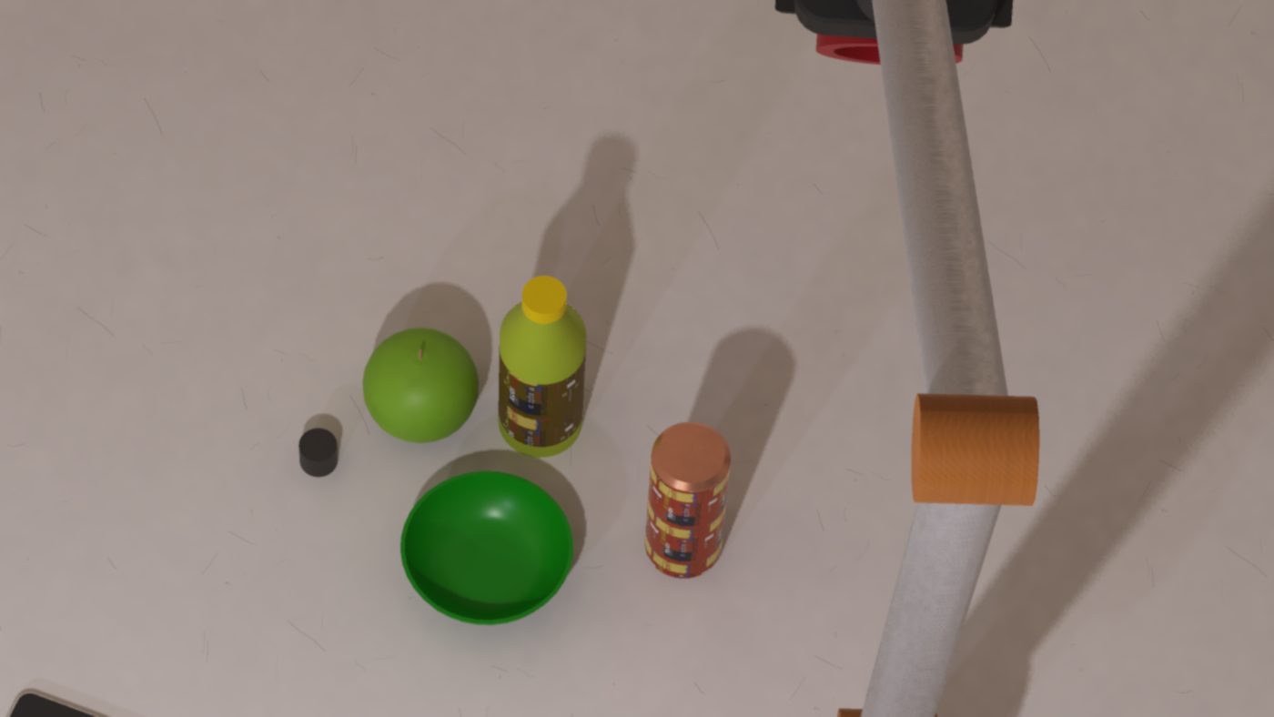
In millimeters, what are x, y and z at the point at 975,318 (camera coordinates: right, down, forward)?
(184, -22, 2565)

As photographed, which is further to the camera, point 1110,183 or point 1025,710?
point 1110,183

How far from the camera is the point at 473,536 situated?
3243 millimetres

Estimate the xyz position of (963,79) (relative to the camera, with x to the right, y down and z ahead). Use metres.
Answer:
(0.239, -0.205, 3.452)

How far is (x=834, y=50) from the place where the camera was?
3.20m

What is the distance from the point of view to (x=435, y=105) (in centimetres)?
342.5

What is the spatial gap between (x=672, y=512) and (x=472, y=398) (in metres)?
0.18

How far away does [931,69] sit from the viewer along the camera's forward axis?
2.76 meters

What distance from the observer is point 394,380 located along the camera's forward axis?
127.10 inches

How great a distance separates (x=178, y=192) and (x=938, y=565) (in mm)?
937

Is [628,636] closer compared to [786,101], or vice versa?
[628,636]

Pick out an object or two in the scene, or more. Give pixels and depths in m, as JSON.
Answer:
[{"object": "bowl", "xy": [487, 548], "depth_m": 3.239}, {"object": "bottle", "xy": [541, 370], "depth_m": 3.177}]

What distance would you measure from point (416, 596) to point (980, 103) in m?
0.58

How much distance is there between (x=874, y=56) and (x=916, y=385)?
0.25 meters

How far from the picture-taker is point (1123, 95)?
3.45 m

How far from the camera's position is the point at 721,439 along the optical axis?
314.0cm

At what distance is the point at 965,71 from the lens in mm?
3455
